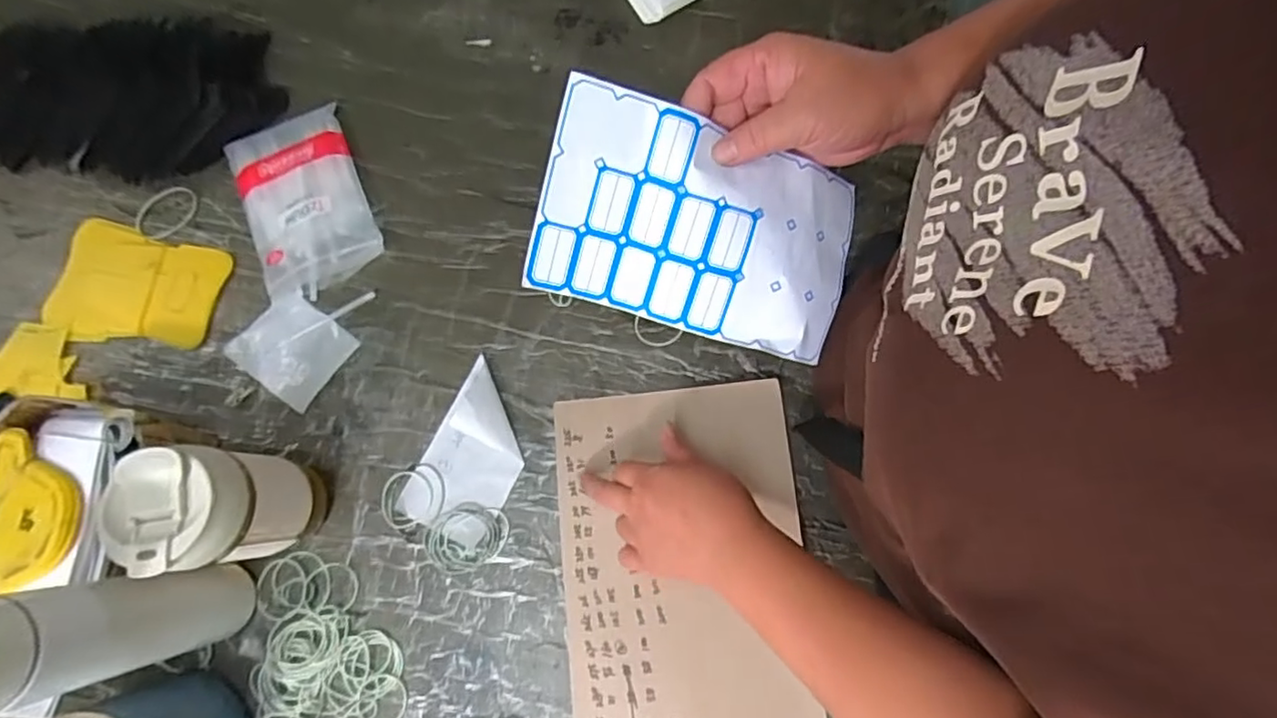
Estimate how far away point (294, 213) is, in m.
0.59
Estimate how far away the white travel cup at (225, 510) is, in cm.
47.7
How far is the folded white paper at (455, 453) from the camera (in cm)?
54.7
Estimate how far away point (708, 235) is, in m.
0.36
